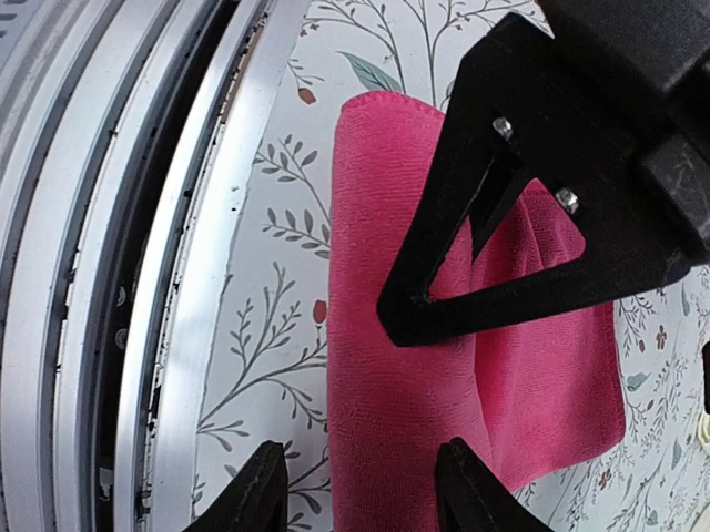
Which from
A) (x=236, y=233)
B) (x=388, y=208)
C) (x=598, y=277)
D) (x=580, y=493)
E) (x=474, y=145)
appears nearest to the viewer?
(x=598, y=277)

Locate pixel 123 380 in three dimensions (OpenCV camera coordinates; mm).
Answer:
(-97, 49, 132)

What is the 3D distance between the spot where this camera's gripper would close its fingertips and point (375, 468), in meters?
0.01

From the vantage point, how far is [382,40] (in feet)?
0.52

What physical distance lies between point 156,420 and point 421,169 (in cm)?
13.8

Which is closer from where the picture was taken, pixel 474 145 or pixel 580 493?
pixel 474 145

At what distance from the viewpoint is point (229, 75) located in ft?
0.48

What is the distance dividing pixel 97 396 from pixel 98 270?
5.2 cm

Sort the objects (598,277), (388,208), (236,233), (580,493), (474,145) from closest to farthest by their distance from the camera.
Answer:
(598,277), (474,145), (388,208), (236,233), (580,493)

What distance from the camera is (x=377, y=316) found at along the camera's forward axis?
108 millimetres

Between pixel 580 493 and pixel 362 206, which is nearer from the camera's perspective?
pixel 362 206

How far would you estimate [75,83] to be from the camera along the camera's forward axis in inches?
4.60

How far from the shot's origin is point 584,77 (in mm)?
56

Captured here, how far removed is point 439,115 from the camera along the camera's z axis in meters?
0.12

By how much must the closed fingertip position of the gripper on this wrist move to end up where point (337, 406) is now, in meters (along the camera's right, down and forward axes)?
(-0.007, -0.008, 0.017)

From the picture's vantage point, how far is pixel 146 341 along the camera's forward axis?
135mm

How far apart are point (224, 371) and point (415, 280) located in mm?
78

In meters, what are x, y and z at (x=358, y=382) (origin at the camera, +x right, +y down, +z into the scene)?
(0.001, 0.035, 0.106)

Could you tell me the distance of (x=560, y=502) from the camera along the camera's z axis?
0.17 meters

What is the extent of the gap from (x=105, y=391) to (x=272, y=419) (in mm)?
74

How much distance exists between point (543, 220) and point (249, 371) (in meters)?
0.14

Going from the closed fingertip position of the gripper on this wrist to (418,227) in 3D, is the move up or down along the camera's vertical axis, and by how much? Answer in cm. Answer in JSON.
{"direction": "up", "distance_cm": 6.1}

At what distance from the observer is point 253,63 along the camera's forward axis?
0.468 ft

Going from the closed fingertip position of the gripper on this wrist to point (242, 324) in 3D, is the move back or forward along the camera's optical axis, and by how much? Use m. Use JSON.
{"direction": "forward", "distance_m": 0.038}

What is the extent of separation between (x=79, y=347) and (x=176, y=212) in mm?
67

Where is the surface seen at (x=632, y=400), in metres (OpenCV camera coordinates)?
(0.180, 0.090, 0.189)
